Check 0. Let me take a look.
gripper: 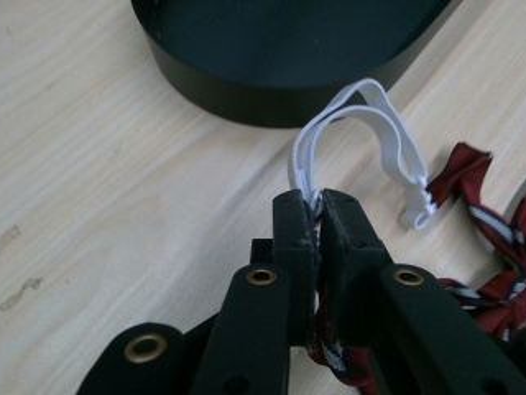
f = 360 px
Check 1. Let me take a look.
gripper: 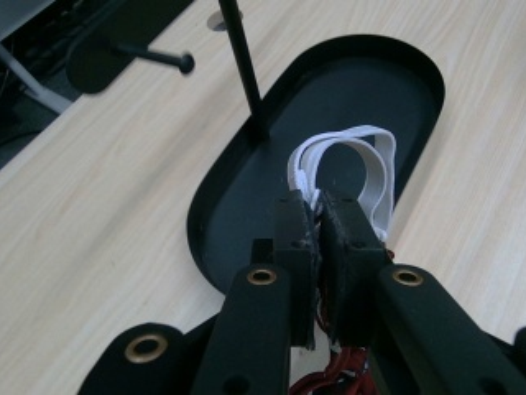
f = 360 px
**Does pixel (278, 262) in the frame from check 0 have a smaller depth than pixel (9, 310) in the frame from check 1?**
Yes

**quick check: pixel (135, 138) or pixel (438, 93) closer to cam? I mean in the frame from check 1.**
pixel (438, 93)

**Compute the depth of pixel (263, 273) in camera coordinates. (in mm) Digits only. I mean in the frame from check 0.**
75

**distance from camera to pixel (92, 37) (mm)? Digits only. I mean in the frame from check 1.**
150

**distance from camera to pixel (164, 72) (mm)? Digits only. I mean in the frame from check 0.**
186

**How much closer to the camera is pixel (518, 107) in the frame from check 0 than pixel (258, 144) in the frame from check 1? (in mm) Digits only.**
183

